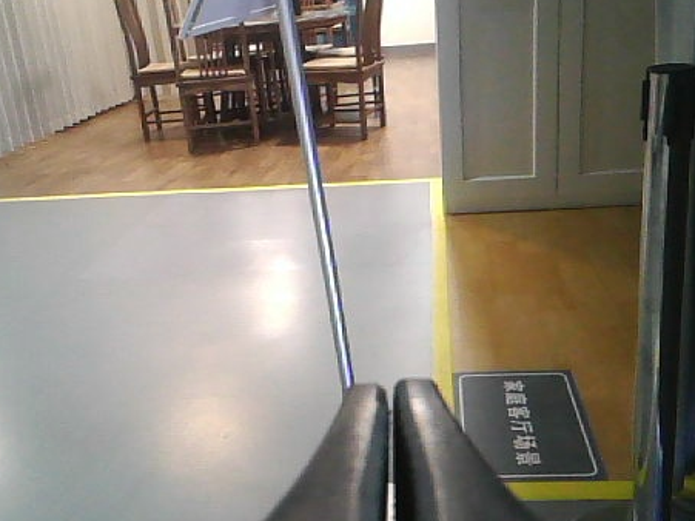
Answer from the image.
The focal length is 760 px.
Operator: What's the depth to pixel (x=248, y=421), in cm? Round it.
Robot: 192 cm, roughly.
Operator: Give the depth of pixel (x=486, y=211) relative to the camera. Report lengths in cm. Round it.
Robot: It's 330 cm away.
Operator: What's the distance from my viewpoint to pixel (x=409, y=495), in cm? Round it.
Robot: Roughly 9 cm from the viewpoint.
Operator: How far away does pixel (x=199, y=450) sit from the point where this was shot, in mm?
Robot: Maybe 1822 mm.
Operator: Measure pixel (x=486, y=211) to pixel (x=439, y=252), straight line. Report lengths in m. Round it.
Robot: Estimated: 0.52 m.
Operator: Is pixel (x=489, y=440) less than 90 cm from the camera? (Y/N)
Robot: N.
